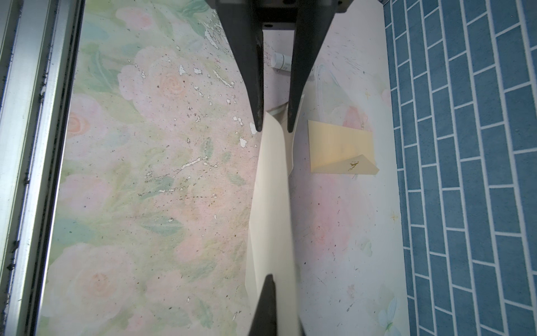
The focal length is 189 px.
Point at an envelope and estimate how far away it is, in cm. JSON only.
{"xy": [339, 148], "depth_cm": 45.9}
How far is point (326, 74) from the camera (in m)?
0.46
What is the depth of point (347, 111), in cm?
48.7
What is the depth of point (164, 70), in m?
0.29
